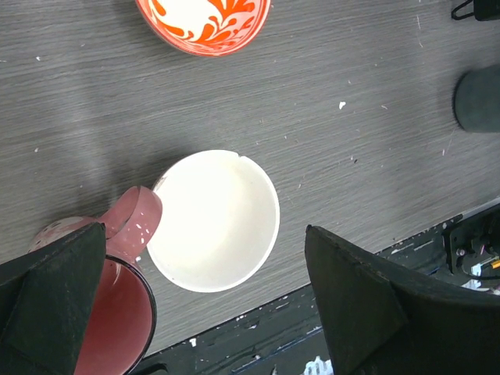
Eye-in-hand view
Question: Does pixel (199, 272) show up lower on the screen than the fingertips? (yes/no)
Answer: Yes.

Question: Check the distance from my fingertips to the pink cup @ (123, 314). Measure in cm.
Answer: 12.2cm, roughly.

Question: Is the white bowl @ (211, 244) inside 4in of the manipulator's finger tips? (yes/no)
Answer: no

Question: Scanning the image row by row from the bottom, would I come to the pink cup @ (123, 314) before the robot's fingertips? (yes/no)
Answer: Yes.

